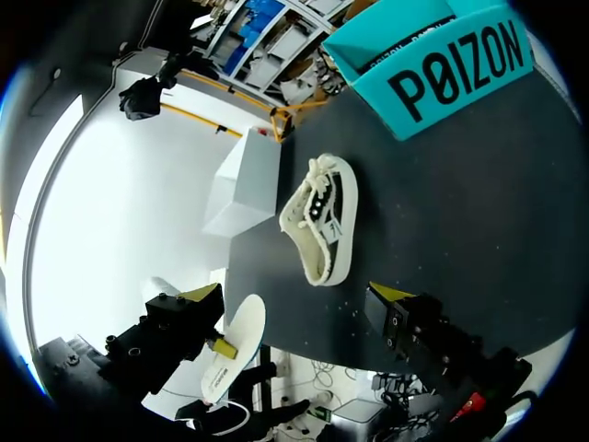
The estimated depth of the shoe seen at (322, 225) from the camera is 12.4 in.
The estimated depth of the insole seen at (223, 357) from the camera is 10.4 in.
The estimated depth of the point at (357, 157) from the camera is 15.0 in.
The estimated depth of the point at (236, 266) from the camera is 29.1 in.
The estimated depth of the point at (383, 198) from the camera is 12.3 in.
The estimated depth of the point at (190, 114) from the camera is 48.0 in.
